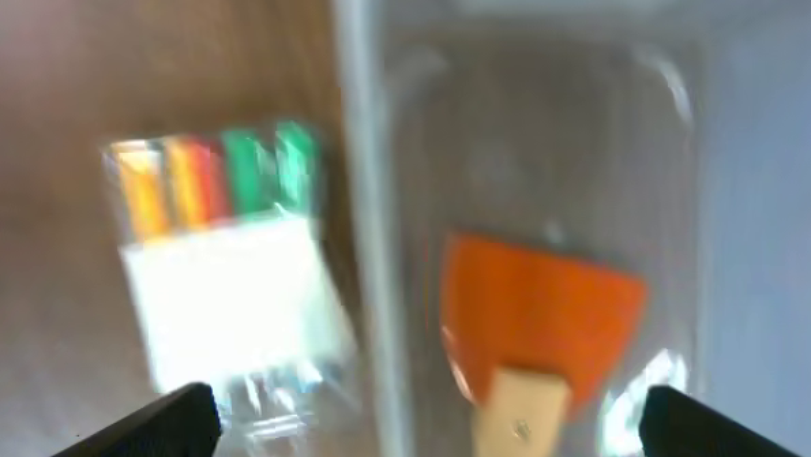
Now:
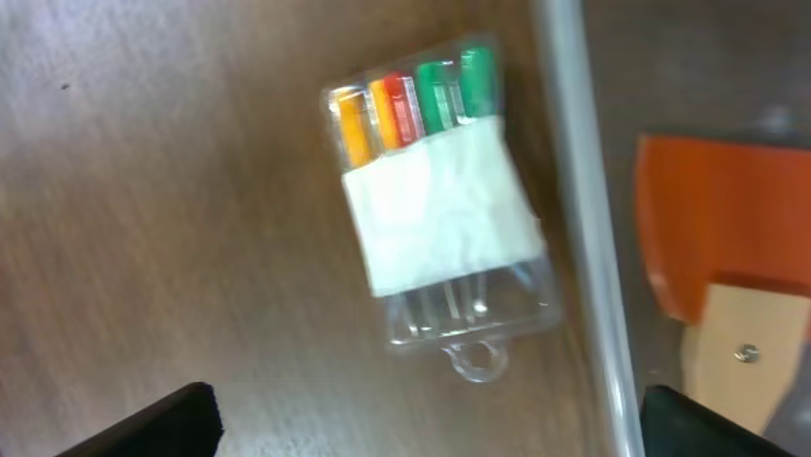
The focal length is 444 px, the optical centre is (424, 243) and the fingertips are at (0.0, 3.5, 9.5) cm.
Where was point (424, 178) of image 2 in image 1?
[225, 269]
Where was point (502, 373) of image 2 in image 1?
out of view
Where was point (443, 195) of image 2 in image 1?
[248, 291]
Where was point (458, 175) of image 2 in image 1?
[266, 269]
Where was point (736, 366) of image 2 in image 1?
[512, 441]
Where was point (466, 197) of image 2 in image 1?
[275, 294]
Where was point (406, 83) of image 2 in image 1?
[213, 159]
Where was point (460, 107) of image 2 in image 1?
[274, 196]
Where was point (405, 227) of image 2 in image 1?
[200, 317]
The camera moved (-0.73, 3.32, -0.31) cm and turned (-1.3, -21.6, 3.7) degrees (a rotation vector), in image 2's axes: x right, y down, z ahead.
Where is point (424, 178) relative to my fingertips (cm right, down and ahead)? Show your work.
Same point in image 1: (225, 269)
Lens distortion: small
With the camera's turn undone = (225, 269) rotated by (1.3, 21.6, -3.7) degrees = (406, 264)
Parallax in y = 264 - 178 = 86 px
Pixels from centre = 264 - 243 = 21 px
Depth = (focal length × move down - pixels from centre × move ahead) / parallax = (444 × 3.32 - 21 × (-0.31)) / 86 = (1474.08 - (-6.51)) / 86 = 1480.59 / 86 = 17.2 cm
Right of the camera = (x - centre x) × depth / focal length = (424 - 424) × 17.2 / 444 = 0.0 cm
Down from the camera = (y - centre y) × depth / focal length = (178 - 243) × 17.2 / 444 = -2.5 cm
From the fingertips = (right, down, depth) - fingertips = (0.0, -2.5, 17.2) - (0.0, 3.5, 9.5) = (0.0, -6.0, 7.7) cm
Between the fingers? no
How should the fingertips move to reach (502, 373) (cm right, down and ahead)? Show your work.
Same point in image 1: out of view, so can't triangulate
Depth ≈ 19.8 cm
Right of the camera = (x - centre x) × depth / focal length = (502 - 424) × 19.8 / 444 = 3.5 cm
Down from the camera = (y - centre y) × depth / focal length = (373 - 243) × 19.8 / 444 = 5.8 cm
From the fingertips = (right, down, depth) - fingertips = (3.5, 5.8, 19.8) - (0.0, 3.5, 9.5) = (3.5, 2.3, 10.3) cm
Between the fingers? no
